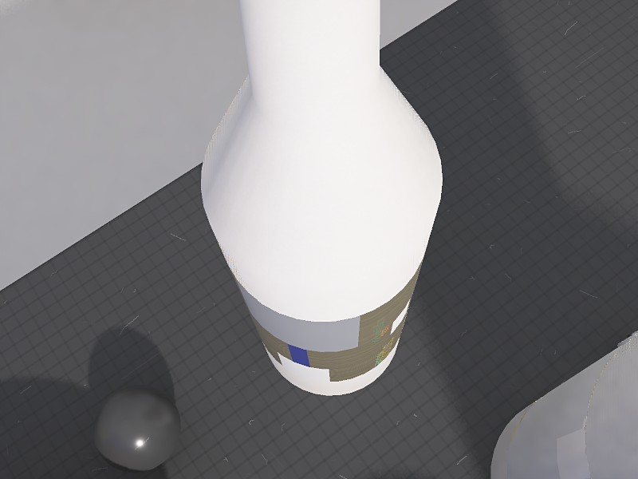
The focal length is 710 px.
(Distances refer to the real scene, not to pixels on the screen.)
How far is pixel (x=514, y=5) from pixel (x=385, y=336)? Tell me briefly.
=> Straight-line distance, pixel (x=514, y=5) to pixel (x=385, y=336): 28.2 centimeters.
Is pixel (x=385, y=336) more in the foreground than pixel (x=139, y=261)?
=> yes
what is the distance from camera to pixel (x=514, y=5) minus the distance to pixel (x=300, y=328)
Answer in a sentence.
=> The camera's distance to pixel (x=514, y=5) is greater than its distance to pixel (x=300, y=328) by 21.8 centimeters.
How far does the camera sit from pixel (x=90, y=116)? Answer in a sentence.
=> Relative to the camera, pixel (x=90, y=116) sits at a depth of 117.6 centimeters.
